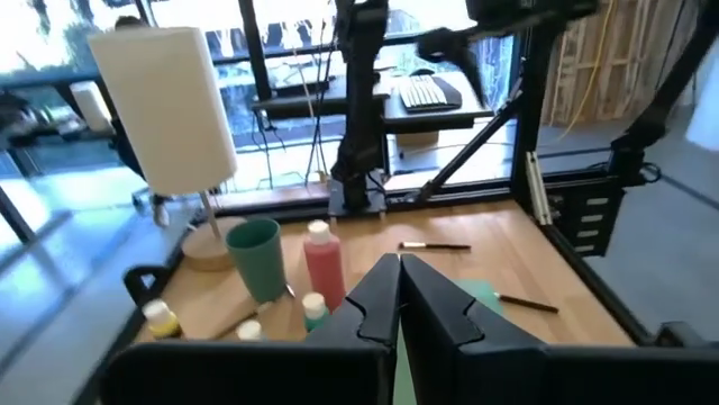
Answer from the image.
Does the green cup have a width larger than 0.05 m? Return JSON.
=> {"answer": true}
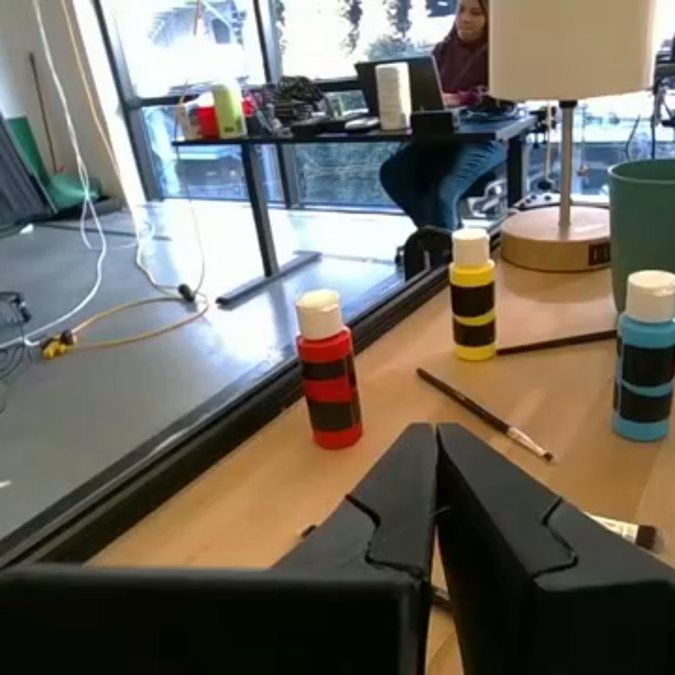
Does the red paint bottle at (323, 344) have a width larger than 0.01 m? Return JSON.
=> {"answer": true}
